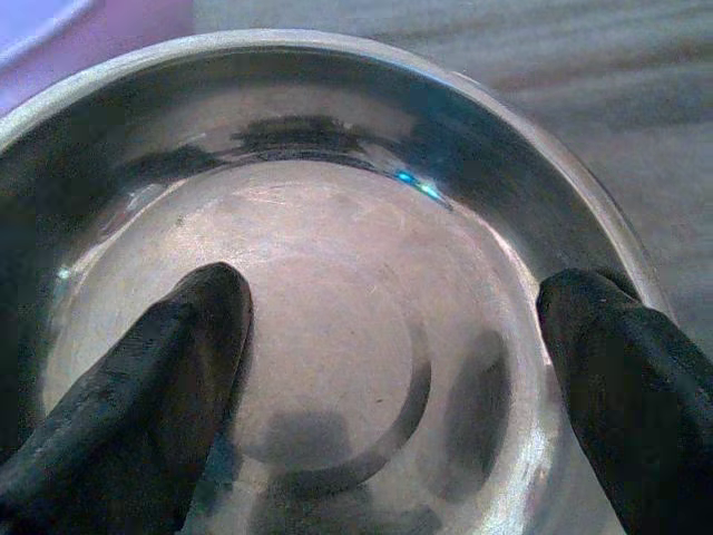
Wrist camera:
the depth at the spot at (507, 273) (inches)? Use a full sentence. The estimated depth of the spot at (507, 273) from the camera is 4.7 inches.
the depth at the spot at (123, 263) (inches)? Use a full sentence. The estimated depth of the spot at (123, 263) from the camera is 4.8 inches.
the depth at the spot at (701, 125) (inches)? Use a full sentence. The estimated depth of the spot at (701, 125) from the camera is 5.3 inches.
